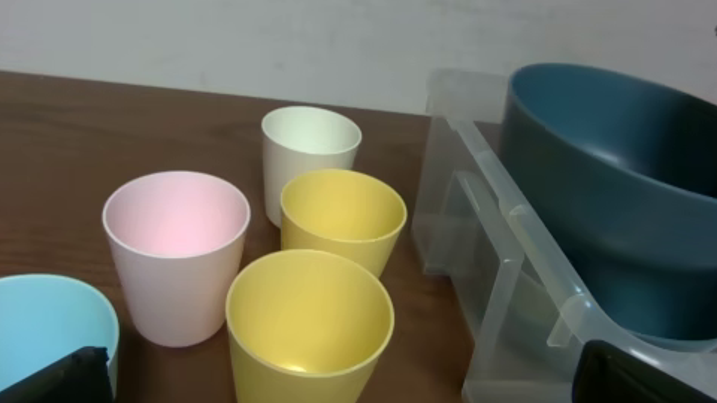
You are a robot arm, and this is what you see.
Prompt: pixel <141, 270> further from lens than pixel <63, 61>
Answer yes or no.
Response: no

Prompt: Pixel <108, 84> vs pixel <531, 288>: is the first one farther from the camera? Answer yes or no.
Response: yes

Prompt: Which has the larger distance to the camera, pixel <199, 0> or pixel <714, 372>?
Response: pixel <199, 0>

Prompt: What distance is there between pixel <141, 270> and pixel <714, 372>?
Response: 0.236 metres

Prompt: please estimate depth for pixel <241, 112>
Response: 0.546 metres

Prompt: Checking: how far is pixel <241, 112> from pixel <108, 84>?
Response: 0.161 metres

